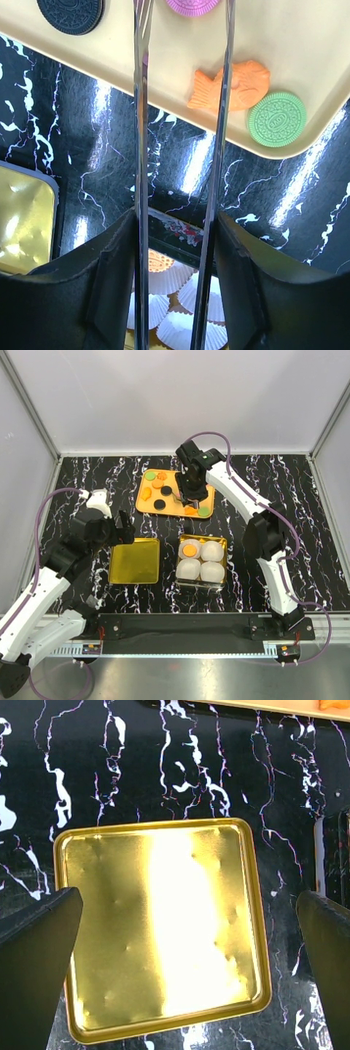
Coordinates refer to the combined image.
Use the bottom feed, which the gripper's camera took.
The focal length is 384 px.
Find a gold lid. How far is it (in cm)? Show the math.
Pixel: (159, 928)
Endpoints: (152, 822), (171, 1028)
Apparent size = sqrt((171 - 152)^2 + (1028 - 822)^2) = 207 px
True size: about 18.0 cm
Depth = focal length * true size / apparent size = 384 * 18.0 / 207 = 33.4 cm
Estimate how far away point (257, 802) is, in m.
0.373
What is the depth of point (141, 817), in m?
0.346
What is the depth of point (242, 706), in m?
0.369
